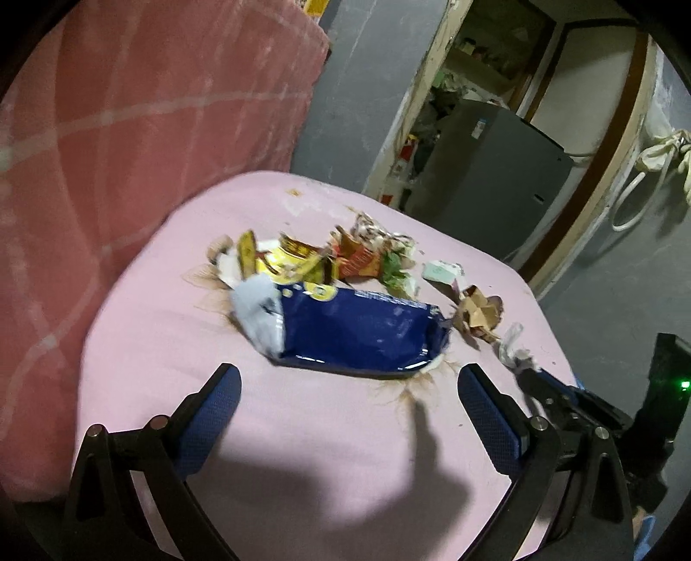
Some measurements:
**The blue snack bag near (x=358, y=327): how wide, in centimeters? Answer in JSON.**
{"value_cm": 4.5}

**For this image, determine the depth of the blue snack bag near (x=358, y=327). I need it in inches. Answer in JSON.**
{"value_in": 5.4}

